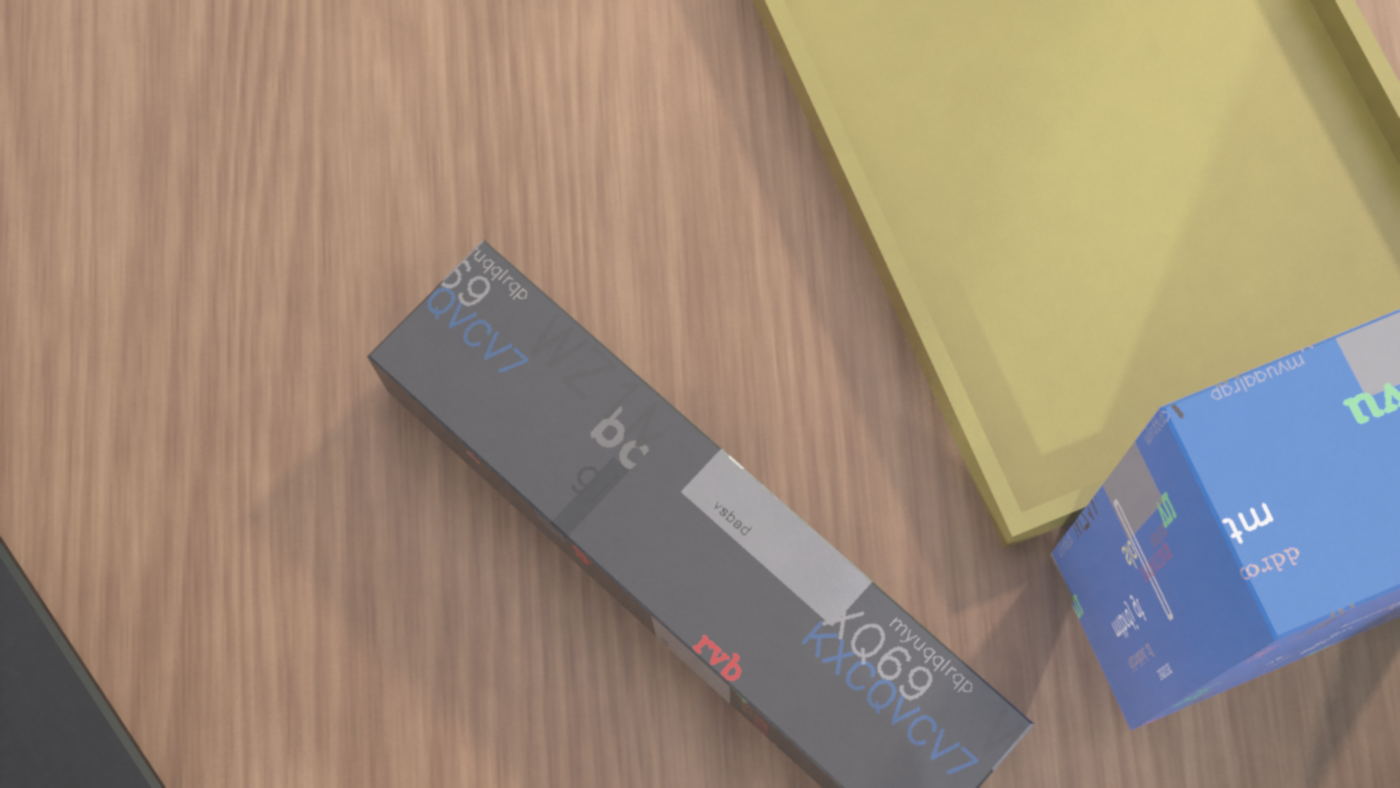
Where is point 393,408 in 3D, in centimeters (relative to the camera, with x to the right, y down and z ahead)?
(-9.2, 0.4, 61.6)

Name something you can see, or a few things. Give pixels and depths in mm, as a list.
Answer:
- box (690, 539): 565 mm

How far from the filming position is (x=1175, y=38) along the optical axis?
25.26 inches

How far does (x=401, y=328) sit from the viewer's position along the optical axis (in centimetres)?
58.4

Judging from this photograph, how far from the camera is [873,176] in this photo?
0.631m

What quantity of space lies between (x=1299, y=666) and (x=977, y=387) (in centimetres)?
12.2

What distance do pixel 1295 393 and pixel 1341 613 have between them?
4.8 cm

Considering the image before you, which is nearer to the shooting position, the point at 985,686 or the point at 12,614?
the point at 985,686

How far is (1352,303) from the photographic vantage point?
617 millimetres

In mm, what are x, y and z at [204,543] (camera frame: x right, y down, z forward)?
(-146, 44, 606)

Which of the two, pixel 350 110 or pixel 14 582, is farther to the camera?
pixel 350 110

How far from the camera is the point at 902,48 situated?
64.2cm

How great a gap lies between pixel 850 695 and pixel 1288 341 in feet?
0.581

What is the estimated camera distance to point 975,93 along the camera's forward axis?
0.638 metres

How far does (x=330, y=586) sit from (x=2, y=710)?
0.320ft

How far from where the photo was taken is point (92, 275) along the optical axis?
63.0 cm

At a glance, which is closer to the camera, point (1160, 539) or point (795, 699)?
point (1160, 539)

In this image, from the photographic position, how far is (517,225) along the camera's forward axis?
0.632 metres
